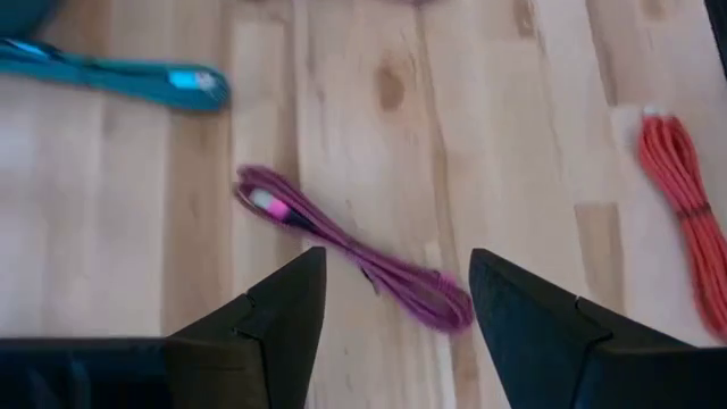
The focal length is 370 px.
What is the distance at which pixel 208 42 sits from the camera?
0.865 feet

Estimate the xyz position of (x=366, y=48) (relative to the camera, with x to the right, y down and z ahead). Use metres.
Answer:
(0.000, -0.117, 0.270)

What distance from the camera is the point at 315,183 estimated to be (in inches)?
9.63

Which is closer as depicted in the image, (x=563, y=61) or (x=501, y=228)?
(x=501, y=228)

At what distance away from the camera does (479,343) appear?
22.7 centimetres

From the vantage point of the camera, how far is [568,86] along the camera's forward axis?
27.1cm

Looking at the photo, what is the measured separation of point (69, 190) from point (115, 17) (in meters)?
0.131

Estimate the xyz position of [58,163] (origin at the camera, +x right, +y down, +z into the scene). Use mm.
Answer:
(-201, -29, 238)

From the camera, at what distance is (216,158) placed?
9.64 inches

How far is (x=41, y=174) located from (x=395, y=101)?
23.9cm

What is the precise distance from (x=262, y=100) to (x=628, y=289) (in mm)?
277

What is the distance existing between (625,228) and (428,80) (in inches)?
6.70

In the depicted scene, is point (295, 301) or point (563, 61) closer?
point (295, 301)

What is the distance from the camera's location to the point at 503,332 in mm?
84

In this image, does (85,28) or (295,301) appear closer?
(295,301)

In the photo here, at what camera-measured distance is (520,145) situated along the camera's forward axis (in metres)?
0.258

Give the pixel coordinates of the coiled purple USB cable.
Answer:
[354, 247]

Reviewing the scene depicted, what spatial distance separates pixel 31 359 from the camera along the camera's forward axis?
3.5cm
